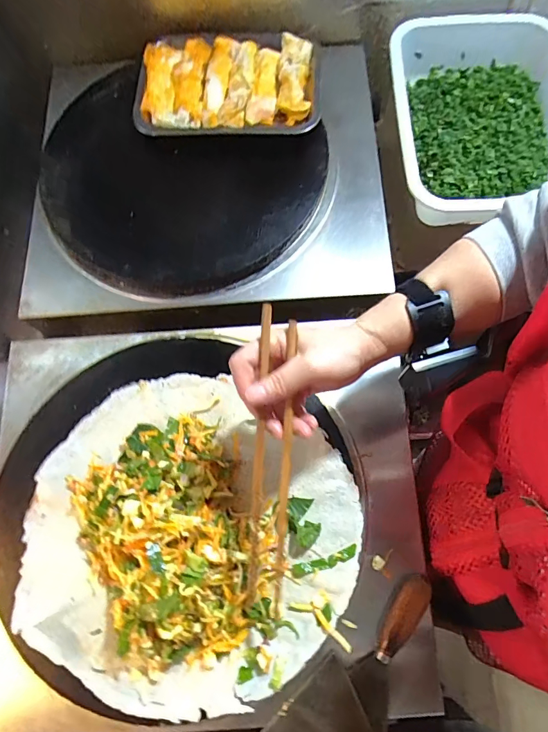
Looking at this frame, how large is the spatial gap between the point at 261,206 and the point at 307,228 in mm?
68

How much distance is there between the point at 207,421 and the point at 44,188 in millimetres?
406

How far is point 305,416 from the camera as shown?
1.121 feet

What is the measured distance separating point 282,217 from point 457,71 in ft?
1.275

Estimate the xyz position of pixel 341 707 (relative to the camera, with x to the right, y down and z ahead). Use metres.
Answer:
(0.068, 0.343, 0.364)

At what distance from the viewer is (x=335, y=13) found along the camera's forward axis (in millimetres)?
669

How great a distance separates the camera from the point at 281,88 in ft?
1.940

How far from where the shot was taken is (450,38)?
2.110 ft

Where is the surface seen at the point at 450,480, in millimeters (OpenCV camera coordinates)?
(189, 124, 402)

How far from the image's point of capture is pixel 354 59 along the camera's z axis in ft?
2.201

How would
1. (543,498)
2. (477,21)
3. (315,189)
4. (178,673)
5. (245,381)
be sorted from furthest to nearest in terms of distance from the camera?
1. (477,21)
2. (315,189)
3. (178,673)
4. (245,381)
5. (543,498)

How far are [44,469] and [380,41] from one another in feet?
2.582

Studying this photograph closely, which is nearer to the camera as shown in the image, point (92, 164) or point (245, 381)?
point (245, 381)

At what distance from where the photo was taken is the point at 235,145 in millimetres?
585

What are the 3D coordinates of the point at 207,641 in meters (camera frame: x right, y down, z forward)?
(-0.063, 0.266, 0.367)

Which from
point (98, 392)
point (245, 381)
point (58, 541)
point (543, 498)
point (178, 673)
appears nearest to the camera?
point (543, 498)

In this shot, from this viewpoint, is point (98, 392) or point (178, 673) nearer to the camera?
point (178, 673)

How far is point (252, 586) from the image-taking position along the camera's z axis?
0.381m

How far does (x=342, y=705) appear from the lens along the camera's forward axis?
14.33 inches

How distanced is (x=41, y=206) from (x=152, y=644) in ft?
1.843

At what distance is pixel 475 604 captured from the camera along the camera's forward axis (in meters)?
0.366

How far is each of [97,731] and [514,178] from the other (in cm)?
84.5

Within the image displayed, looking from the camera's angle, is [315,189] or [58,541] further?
[315,189]
